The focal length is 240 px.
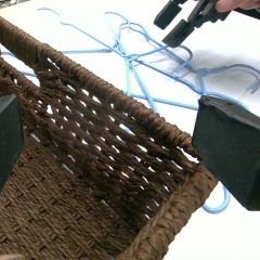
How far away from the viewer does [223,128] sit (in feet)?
0.30

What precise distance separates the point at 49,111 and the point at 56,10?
34.4 cm

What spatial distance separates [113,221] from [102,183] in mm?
34

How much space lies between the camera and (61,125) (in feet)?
0.65

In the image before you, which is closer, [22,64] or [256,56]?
[22,64]

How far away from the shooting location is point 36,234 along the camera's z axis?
182mm

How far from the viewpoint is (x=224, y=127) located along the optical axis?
0.300 feet

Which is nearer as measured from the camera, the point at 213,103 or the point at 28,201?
the point at 213,103

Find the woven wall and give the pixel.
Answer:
(106, 125)

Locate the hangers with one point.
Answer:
[143, 59]

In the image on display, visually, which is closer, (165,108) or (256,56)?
(165,108)

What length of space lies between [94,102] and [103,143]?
0.101 ft

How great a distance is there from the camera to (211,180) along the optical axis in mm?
108

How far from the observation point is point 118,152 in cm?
16.4

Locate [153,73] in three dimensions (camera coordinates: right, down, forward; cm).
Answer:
(3.4, -8.6, 36.5)

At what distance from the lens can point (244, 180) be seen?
83 millimetres

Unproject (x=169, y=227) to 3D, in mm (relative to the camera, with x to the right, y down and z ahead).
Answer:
(14, 36, 91)

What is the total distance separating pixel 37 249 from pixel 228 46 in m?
0.45

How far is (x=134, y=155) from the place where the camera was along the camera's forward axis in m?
0.15
